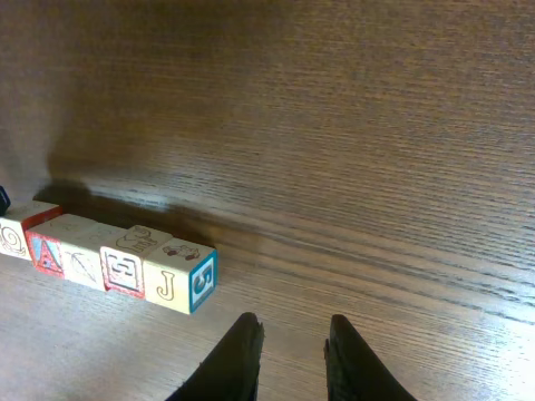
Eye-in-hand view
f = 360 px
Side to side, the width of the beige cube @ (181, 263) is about 4.3 cm.
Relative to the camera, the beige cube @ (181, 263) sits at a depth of 20.1 cm.
